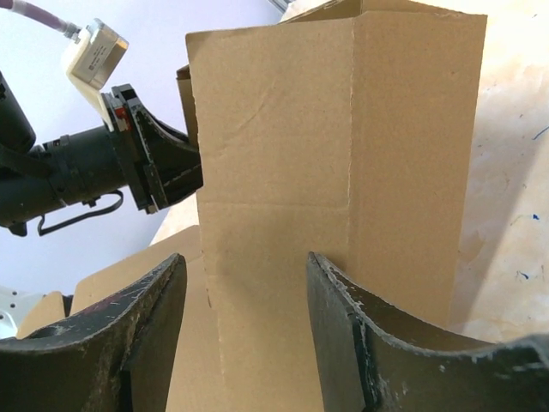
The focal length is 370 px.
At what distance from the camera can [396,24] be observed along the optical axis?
127 mm

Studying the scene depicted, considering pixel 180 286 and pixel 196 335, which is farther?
pixel 196 335

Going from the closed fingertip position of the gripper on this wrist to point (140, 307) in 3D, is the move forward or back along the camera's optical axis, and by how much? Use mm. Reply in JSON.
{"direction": "back", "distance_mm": 60}

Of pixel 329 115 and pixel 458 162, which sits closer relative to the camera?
pixel 329 115

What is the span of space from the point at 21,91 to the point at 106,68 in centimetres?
58.2

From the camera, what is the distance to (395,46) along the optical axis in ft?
0.423

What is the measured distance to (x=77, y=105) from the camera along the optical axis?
2.429ft

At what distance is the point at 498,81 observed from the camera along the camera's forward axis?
0.895 ft

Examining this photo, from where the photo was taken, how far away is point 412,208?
0.154m

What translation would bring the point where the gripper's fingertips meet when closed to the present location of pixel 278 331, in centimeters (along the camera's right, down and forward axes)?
(1.3, 3.1, 0.5)

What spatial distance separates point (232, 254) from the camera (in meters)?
0.147

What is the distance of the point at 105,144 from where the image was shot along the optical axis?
304 mm

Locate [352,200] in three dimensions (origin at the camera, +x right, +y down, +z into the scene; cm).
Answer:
(2.8, -0.2, 13.7)

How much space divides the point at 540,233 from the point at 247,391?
173 mm

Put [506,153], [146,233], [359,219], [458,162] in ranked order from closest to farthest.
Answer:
[359,219]
[458,162]
[506,153]
[146,233]

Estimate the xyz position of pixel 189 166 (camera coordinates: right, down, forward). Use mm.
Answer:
(-80, -37, 345)

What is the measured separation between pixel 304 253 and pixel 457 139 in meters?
0.081

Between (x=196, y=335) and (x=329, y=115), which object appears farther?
(x=196, y=335)

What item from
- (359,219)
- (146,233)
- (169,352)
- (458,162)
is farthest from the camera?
(146,233)

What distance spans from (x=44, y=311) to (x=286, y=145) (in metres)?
0.385

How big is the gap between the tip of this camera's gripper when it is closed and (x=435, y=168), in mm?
86

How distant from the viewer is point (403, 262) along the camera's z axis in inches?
6.31

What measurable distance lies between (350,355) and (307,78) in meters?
0.087

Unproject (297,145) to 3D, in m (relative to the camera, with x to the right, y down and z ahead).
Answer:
(0.008, -0.021, 0.132)

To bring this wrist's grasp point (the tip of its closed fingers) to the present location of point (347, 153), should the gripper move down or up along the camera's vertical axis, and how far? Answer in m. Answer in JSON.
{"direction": "up", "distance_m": 0.040}

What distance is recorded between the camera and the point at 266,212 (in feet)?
0.461

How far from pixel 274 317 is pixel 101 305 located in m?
0.078
